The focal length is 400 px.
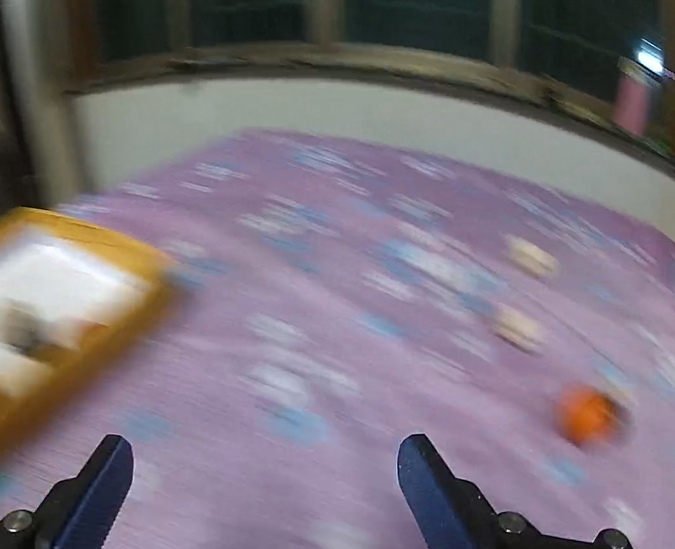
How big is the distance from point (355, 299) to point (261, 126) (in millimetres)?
1250

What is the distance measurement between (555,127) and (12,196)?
5.005ft

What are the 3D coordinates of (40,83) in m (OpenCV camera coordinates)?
(-1.216, -0.913, 1.261)

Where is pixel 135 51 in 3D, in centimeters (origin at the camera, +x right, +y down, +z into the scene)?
(-84.7, -107.0, 147.5)

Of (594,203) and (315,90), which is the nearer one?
(594,203)

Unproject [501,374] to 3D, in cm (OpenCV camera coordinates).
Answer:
(10.9, 6.0, 24.2)

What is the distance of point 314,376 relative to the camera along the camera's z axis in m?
0.230

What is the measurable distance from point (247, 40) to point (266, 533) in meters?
1.701

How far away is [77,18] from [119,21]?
0.721ft

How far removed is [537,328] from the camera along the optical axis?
0.277m

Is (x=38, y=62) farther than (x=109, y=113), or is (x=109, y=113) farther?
(x=109, y=113)

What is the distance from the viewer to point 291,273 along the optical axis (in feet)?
1.053

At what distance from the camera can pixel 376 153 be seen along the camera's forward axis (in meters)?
0.631

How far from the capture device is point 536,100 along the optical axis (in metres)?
1.007

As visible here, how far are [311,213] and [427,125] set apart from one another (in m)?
0.927

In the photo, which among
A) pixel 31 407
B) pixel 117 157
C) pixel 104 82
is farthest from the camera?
pixel 117 157

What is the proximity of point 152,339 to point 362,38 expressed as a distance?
1332 mm

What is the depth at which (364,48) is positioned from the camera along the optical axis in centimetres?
123.1

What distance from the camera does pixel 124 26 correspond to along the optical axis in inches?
56.38

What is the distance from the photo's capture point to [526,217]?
47.3cm

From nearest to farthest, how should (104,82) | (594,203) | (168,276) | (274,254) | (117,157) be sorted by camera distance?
(168,276)
(274,254)
(594,203)
(104,82)
(117,157)

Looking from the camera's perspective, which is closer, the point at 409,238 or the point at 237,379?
the point at 237,379

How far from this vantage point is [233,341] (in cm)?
25.0
